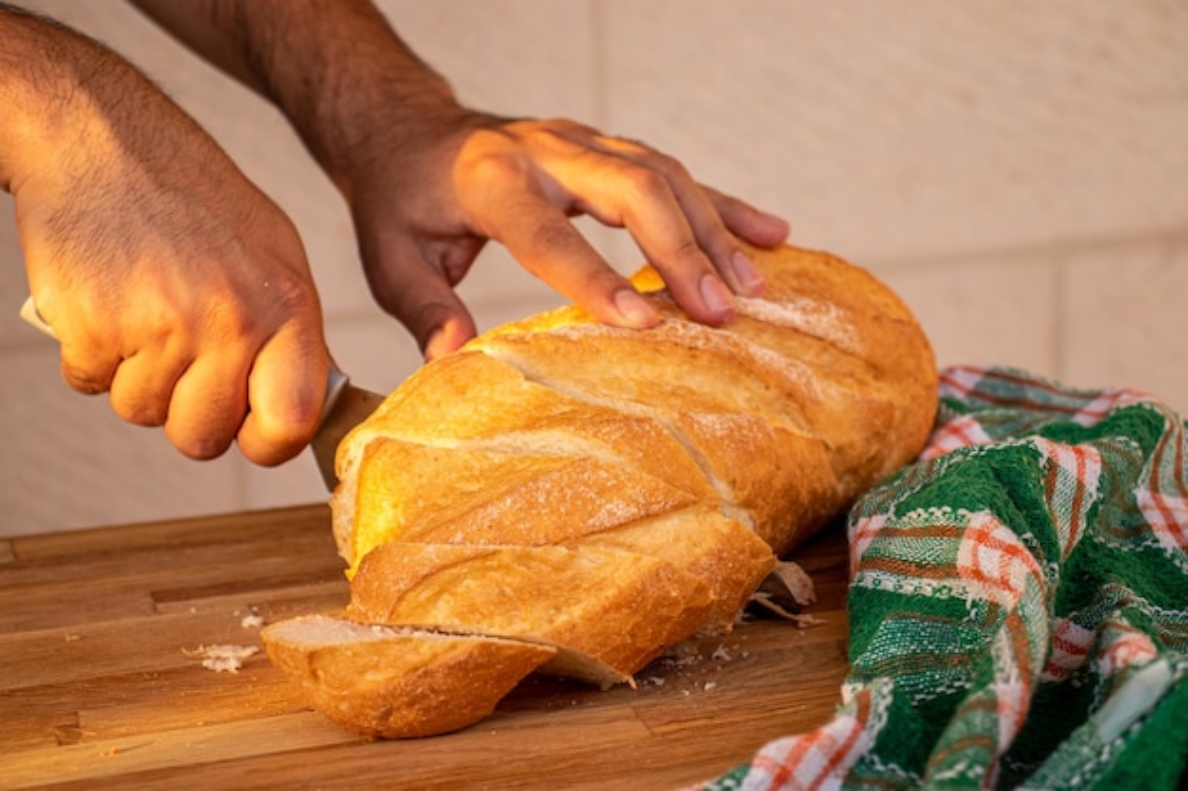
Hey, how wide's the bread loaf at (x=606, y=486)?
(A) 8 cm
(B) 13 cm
B
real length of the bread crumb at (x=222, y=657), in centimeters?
3 cm
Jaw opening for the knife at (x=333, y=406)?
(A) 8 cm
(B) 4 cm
B
